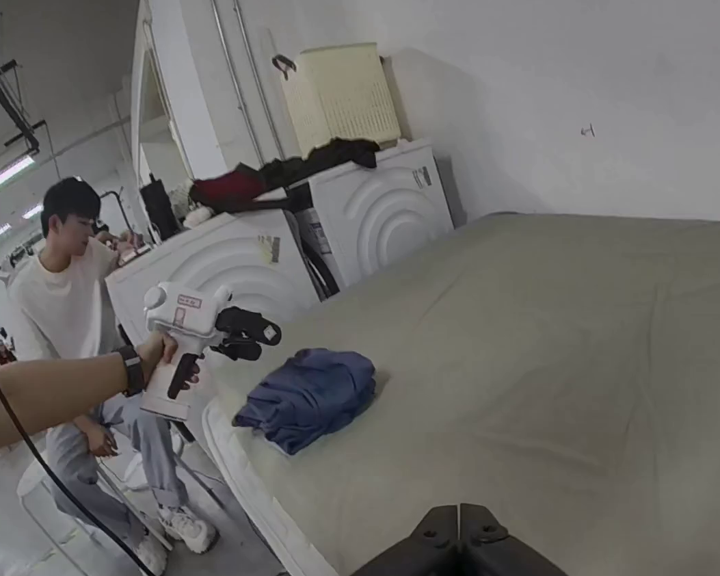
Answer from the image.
**Question:** closer one? point [661, 541] / point [542, 399]
**Answer:** Point [661, 541], by the look of it.

**Question:** What's the distance from my viewpoint to point [398, 278] in mm?
**Answer:** 1035 mm.

**Question:** Of point [193, 432] and point [253, 496], which lies nearer to the camera?
**Answer:** It looks like point [253, 496] is nearer.

**Question:** Work out whether point [645, 317] or point [320, 164] is the more distant one.
**Answer:** Point [320, 164] sits farther back.

**Question:** Estimate how far point [193, 432] lies from point [645, 317] in the physical scene. In mm, please.
**Answer:** They're about 1113 mm apart.

